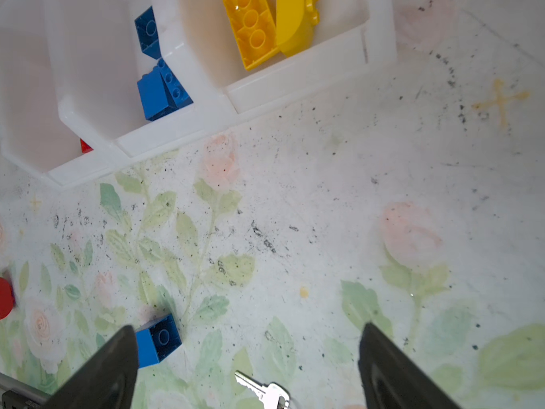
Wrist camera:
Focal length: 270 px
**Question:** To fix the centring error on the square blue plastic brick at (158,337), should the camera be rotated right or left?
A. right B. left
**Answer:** B

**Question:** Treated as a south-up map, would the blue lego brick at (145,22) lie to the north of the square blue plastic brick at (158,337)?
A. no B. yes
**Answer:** A

